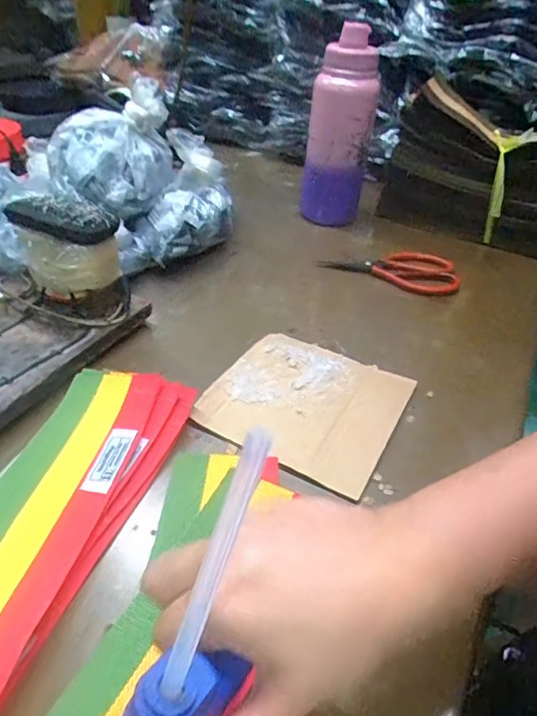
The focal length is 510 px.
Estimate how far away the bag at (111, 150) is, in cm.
59.1
